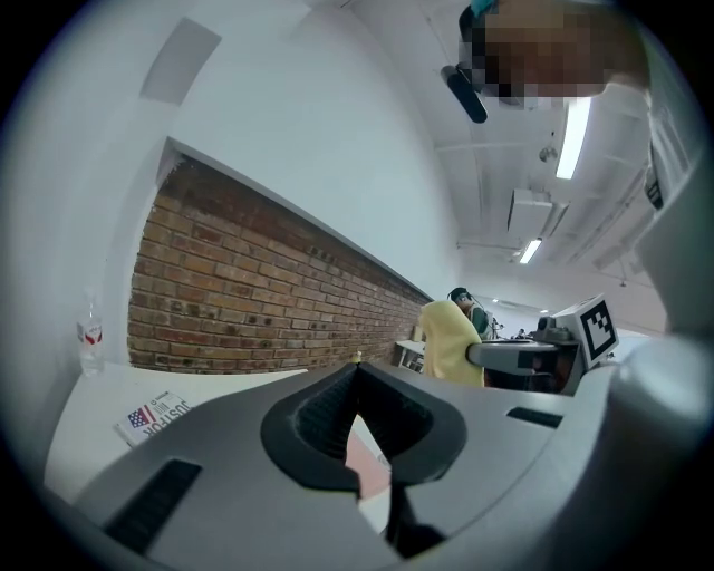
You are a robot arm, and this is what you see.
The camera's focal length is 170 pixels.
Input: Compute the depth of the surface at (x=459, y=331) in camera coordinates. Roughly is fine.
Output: 19 centimeters
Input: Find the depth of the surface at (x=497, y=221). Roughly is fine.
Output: 244 centimeters
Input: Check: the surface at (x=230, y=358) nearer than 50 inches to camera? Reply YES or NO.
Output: YES
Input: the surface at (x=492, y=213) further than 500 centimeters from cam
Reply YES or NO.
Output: NO
